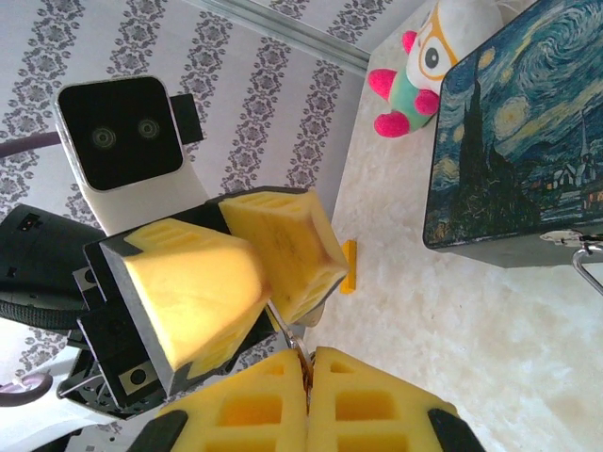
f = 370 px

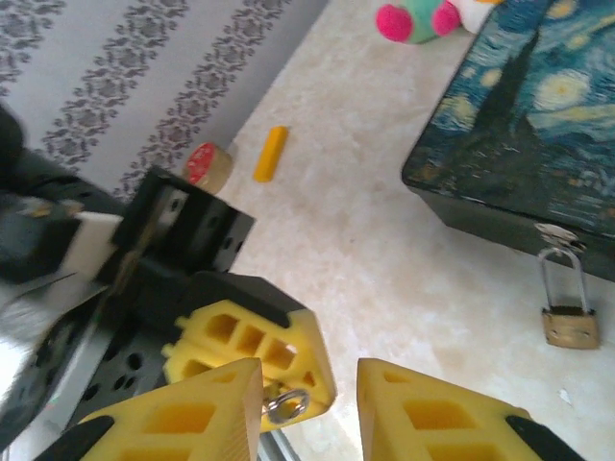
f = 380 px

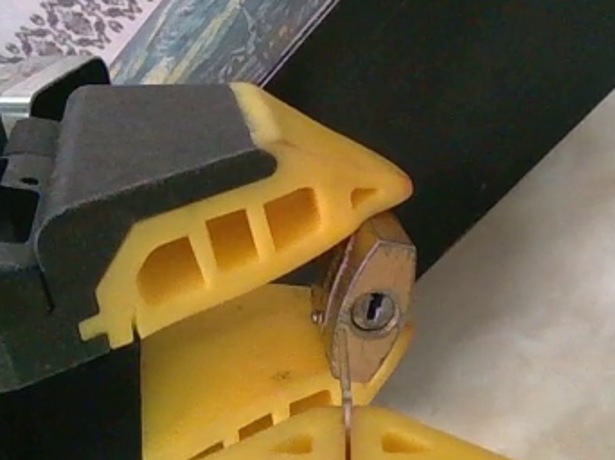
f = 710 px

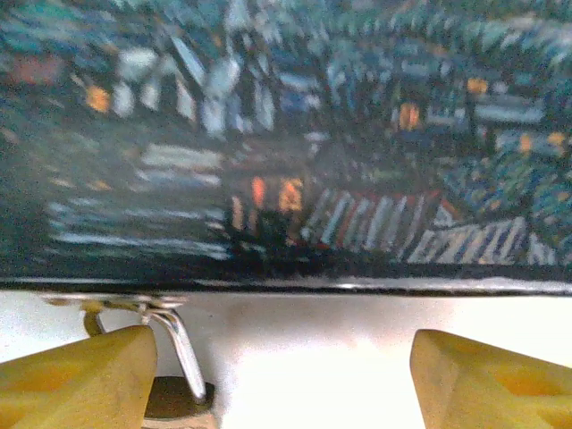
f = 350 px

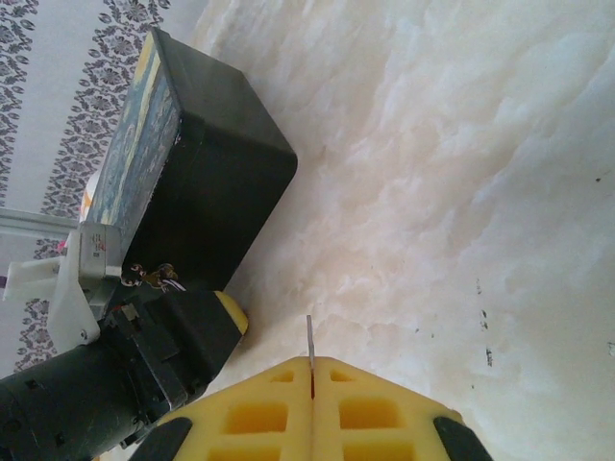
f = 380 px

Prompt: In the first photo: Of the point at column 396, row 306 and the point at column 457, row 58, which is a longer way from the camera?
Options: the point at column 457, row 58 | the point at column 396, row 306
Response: the point at column 396, row 306

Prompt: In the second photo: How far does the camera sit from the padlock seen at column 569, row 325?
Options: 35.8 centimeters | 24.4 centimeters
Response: 24.4 centimeters

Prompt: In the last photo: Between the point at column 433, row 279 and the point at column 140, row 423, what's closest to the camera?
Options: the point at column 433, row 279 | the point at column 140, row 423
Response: the point at column 433, row 279

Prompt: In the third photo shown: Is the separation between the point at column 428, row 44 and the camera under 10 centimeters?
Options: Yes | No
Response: No

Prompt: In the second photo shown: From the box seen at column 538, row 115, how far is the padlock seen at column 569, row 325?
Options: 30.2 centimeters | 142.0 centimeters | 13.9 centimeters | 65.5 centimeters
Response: 13.9 centimeters

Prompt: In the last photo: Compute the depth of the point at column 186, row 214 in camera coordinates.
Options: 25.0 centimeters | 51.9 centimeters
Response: 25.0 centimeters

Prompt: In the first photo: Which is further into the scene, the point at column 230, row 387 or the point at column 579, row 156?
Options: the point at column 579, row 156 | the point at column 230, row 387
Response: the point at column 579, row 156

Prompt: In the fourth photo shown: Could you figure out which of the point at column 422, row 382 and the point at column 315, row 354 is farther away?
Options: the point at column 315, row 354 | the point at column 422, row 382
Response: the point at column 315, row 354

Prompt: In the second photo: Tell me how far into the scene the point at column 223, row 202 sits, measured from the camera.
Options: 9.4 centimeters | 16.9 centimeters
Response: 16.9 centimeters

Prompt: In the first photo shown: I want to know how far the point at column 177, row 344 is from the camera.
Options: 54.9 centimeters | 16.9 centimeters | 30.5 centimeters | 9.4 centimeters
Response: 9.4 centimeters

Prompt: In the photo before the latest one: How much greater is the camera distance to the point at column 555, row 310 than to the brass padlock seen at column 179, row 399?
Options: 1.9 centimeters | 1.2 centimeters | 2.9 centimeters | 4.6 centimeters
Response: 2.9 centimeters

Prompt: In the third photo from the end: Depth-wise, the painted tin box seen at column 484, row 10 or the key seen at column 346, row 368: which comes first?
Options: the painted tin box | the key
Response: the key

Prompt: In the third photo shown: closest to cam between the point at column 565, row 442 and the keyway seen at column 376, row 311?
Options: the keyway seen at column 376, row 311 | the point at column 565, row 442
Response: the keyway seen at column 376, row 311

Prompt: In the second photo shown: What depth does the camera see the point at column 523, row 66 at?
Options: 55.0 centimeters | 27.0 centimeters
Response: 27.0 centimeters

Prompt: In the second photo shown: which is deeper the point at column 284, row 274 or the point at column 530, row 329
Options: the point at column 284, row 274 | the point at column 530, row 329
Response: the point at column 284, row 274

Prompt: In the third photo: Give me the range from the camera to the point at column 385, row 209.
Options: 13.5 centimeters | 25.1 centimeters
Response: 13.5 centimeters

